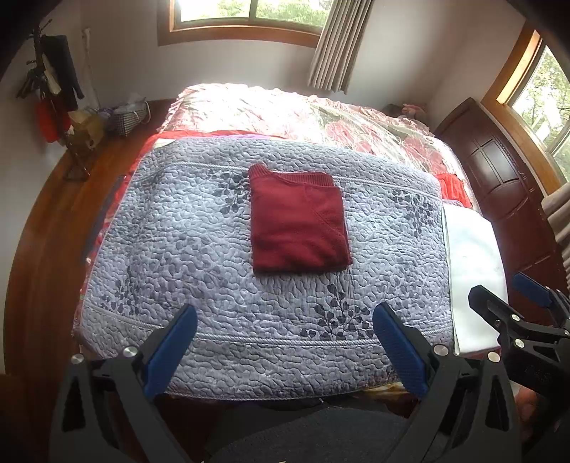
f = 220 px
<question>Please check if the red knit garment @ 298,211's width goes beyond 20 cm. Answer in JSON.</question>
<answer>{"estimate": true}</answer>
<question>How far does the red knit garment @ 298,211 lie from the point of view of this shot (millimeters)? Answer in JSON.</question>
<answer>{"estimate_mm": 585}</answer>
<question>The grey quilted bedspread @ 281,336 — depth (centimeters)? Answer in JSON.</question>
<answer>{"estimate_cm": 45.5}</answer>
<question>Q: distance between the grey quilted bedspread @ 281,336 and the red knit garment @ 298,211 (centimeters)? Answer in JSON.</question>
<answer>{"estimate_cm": 32.4}</answer>
